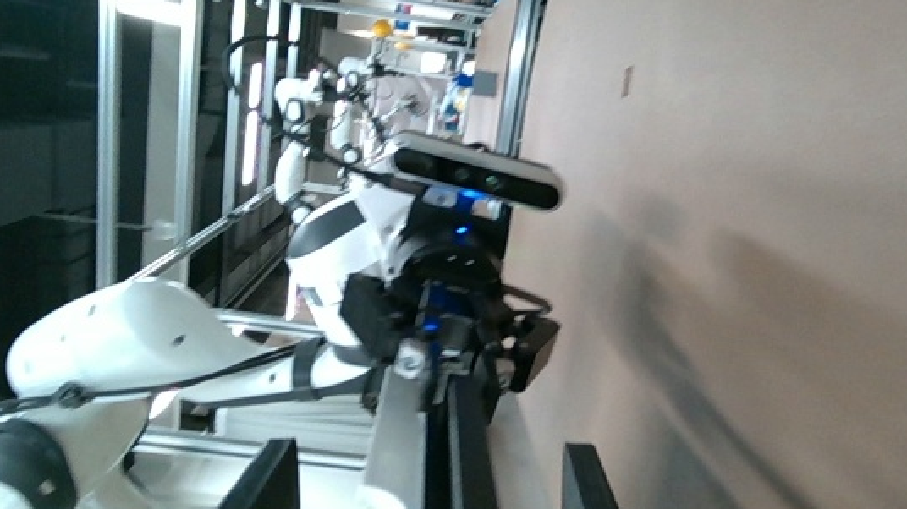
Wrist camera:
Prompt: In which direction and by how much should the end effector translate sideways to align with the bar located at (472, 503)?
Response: right 10 mm

